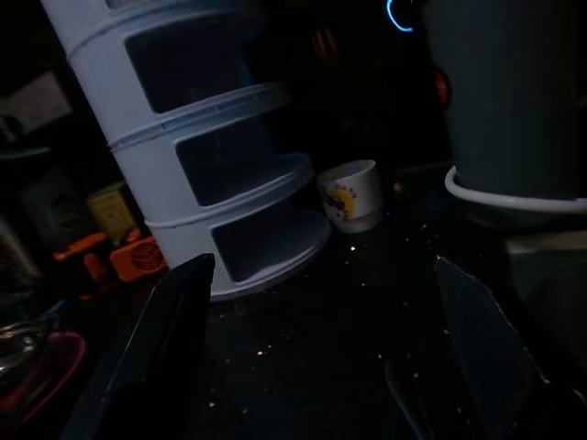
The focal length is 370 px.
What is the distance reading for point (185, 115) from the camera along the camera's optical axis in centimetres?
38.0

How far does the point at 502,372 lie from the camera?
73mm

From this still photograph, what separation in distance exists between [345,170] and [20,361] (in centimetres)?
43.2

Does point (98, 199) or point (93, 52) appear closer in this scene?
point (93, 52)

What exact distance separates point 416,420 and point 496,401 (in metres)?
0.173

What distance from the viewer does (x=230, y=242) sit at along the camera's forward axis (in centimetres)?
44.5

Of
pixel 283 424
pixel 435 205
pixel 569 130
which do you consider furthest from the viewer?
pixel 435 205

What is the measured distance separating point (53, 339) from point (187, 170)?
0.269m

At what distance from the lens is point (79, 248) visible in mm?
601

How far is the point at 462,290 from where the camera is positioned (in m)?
0.093

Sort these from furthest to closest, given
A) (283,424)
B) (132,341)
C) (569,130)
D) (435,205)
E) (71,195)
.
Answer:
(71,195)
(435,205)
(569,130)
(283,424)
(132,341)

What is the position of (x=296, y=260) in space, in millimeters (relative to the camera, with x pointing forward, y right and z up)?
(449, 0, -59)

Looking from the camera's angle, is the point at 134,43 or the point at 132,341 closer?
the point at 132,341

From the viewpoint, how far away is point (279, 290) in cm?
42.6

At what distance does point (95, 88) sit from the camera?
39.6cm

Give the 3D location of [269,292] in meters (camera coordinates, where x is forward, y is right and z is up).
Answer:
(0.427, -0.032, -0.093)

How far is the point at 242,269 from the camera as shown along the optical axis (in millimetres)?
448

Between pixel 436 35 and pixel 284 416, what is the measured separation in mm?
362

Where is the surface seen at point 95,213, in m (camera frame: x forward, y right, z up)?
(0.687, -0.373, -0.004)

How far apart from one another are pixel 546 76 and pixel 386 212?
0.816 ft

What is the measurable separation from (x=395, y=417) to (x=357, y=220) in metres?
0.291

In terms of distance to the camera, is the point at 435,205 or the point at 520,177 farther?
the point at 435,205

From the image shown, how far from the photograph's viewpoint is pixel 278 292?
42.0 centimetres
